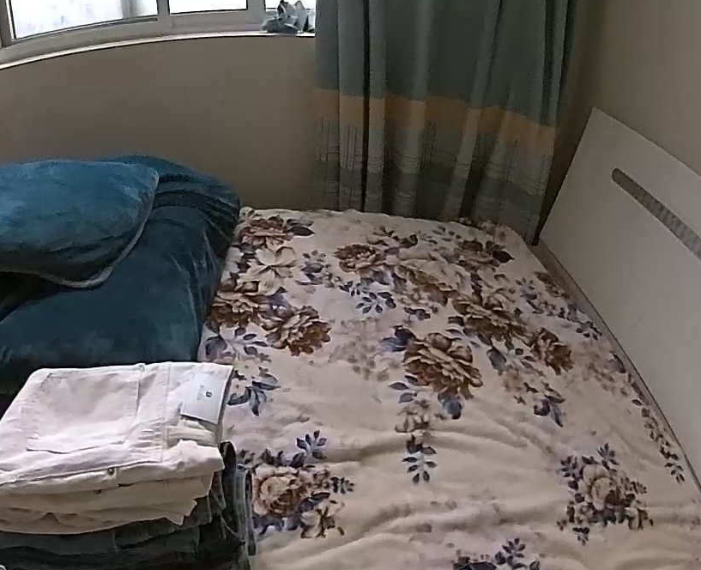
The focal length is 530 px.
pixel of the floral bedspread - (x=447, y=433)
point (x=93, y=348) camera distance - 676 mm
lens-to-point (x=59, y=69) distance - 1291 mm
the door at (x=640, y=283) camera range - can't see any door
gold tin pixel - not found
